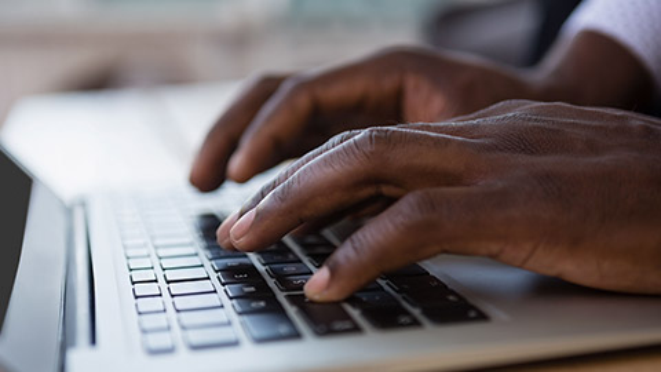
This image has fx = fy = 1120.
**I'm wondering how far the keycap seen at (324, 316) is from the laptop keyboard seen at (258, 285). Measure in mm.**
Between the laptop keyboard seen at (258, 285) and the keycap seen at (324, 316), the distance is 37 mm.

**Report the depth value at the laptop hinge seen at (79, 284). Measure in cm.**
The distance between the lens and the laptop hinge seen at (79, 284) is 36.2 cm.

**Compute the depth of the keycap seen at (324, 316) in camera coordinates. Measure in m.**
The depth of the keycap seen at (324, 316) is 0.318 m.

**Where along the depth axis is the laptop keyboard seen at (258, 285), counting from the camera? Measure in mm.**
In this image, the depth of the laptop keyboard seen at (258, 285) is roughly 349 mm.

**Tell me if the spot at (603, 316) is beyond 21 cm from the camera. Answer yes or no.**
Yes.

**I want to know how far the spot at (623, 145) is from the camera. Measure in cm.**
The camera is separated from the spot at (623, 145) by 36.0 cm.

